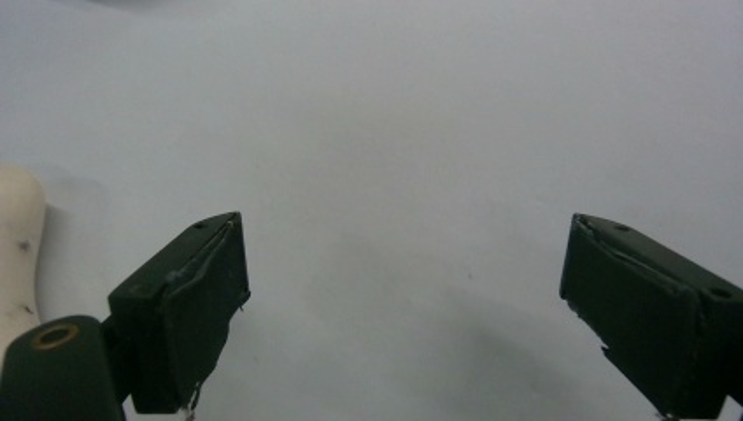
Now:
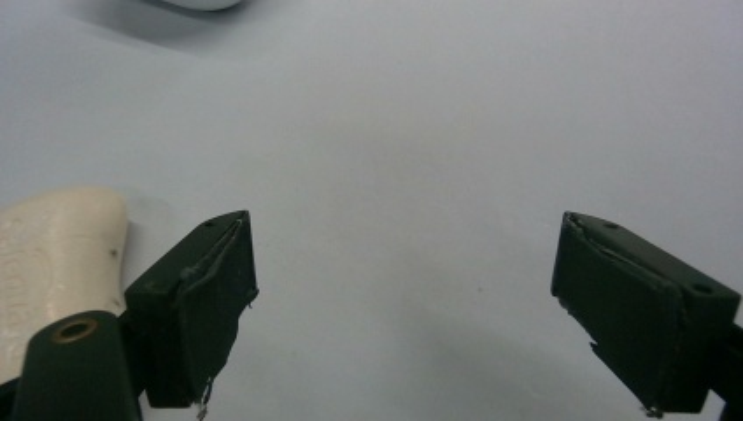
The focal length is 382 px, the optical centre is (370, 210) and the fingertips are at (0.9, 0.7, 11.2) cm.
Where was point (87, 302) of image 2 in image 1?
out of view
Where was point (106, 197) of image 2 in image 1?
[15, 178]
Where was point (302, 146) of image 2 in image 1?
[262, 117]
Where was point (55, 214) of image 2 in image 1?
out of view
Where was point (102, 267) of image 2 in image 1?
[8, 263]
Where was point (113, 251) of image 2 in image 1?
[23, 244]
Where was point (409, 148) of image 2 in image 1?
[386, 121]
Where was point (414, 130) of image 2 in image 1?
[391, 102]
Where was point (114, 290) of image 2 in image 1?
[26, 292]
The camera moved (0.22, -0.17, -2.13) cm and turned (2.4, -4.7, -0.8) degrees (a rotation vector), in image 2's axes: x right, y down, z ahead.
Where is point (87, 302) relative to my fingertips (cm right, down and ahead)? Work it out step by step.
Same point in image 1: out of view, so can't triangulate
Estimated depth ≈ 12.0 cm
Right of the camera = (x - centre x) × depth / focal length = (87 - 370) × 12.0 / 382 = -8.9 cm
Down from the camera = (y - centre y) × depth / focal length = (302 - 210) × 12.0 / 382 = 2.9 cm
From the fingertips = (right, down, depth) - fingertips = (-8.9, 2.9, 12.0) - (0.9, 0.7, 11.2) = (-9.8, 2.2, 0.8) cm
Is that point where the fingertips would close? no
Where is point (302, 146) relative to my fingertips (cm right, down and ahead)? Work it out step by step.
Same point in image 1: (262, 117)
Lens distortion: small
Corrected for the turn = (262, 117) rotated by (-2.4, 4.7, 0.8) degrees = (297, 134)
Disparity in y = 134 - 146 = -12 px
Pixels from centre = 134 - 210 = -76 px
Depth = (focal length × move down - pixels from centre × move ahead) / disparity = (382 × (-0.17) - (-76) × (-2.13)) / (-12) = (-64.94 - 161.88) / (-12) = -226.82 / (-12) = 18.9 cm
Right of the camera = (x - centre x) × depth / focal length = (302 - 370) × 18.9 / 382 = -3.4 cm
Down from the camera = (y - centre y) × depth / focal length = (146 - 210) × 18.9 / 382 = -3.2 cm
From the fingertips = (right, down, depth) - fingertips = (-3.4, -3.2, 18.9) - (0.9, 0.7, 11.2) = (-4.3, -3.9, 7.7) cm
Is that point where the fingertips would close? no
